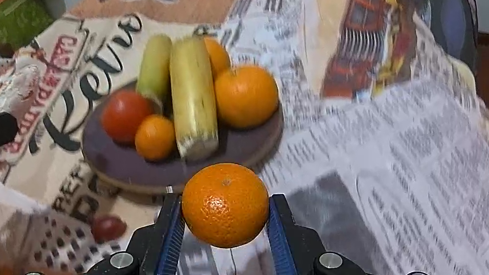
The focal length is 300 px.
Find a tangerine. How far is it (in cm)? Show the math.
Location: (224, 200)
Endpoints: (181, 205), (268, 205)
Span in pixels = 268 - 181 = 87 px
True span ≈ 3.2 cm
Distance from the camera = focal length * true span / span in pixels = 300 * 3.2 / 87 = 11.0 cm
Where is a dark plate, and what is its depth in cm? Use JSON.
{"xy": [118, 165], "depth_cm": 25.1}
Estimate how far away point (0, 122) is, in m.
0.14
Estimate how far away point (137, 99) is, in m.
0.26
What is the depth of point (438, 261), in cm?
16.0
